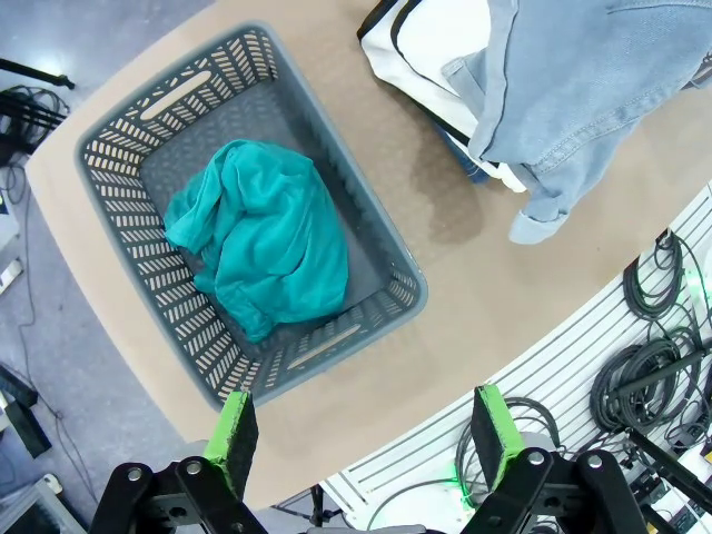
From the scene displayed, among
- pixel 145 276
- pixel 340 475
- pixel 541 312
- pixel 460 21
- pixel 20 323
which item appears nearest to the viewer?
pixel 145 276

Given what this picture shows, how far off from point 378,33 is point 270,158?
7.62 inches

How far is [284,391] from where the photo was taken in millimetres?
340

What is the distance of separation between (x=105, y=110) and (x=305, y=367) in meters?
0.410

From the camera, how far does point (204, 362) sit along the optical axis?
1.189 feet

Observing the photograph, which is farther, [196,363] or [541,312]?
[541,312]

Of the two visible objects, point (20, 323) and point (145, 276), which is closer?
point (145, 276)

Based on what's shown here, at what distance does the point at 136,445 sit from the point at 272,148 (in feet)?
5.044

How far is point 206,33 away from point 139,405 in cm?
140.3

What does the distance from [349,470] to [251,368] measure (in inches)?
13.08

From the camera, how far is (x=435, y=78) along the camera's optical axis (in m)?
0.384

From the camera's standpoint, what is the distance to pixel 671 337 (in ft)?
2.110

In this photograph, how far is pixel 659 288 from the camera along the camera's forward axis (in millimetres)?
632

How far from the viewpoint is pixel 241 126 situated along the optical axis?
0.431 m

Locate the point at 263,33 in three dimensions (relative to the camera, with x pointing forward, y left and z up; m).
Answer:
(0.312, 0.082, 0.210)

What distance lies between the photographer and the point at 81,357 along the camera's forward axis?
1315 mm

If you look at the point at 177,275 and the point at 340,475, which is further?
the point at 340,475

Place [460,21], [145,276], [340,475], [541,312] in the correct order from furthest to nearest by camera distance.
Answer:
[340,475], [541,312], [460,21], [145,276]

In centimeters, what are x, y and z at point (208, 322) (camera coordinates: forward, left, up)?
(41.5, 15.9, -5.8)

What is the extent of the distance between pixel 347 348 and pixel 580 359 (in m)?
0.522

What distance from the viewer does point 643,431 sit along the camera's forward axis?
61.9cm

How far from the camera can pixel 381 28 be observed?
15.06 inches

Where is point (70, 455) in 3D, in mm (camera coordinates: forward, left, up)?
(1353, 1291, -850)
